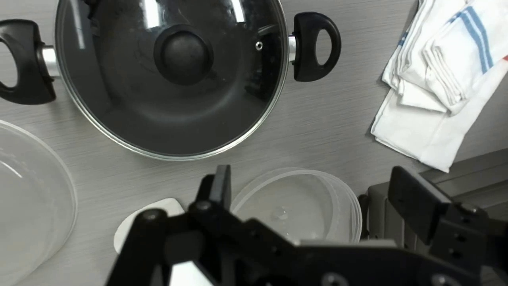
In a frame centered on the pot handle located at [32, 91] with image x pointing right, is the x coordinate of the lid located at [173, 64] negative or positive? Answer: positive
Sweeping sideways from the photo's centre, which direction gets you to the edge without ever passing the pot handle, left or right? Answer: right
To protect a centred gripper from the lid, on which side should a bumper pad go, left or right? Answer: left
